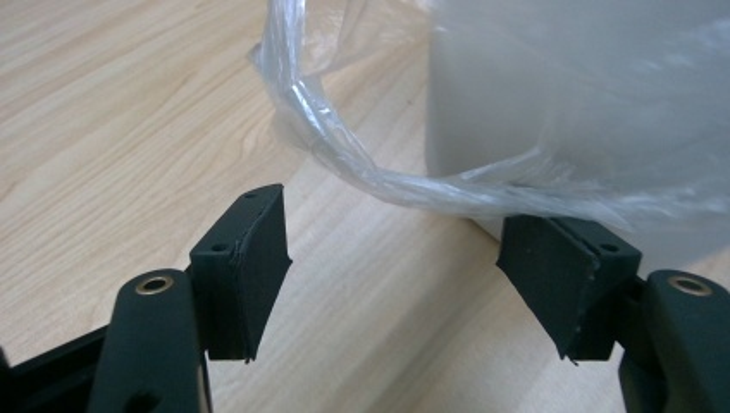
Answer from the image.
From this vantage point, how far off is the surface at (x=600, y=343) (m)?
0.074 m.
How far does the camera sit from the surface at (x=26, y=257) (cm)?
17.3 cm.
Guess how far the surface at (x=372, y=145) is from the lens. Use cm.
19.3 cm.
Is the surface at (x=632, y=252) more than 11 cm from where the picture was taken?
Nope.
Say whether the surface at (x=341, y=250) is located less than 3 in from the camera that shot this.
Nope.
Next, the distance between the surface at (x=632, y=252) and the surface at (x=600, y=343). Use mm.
19 mm.
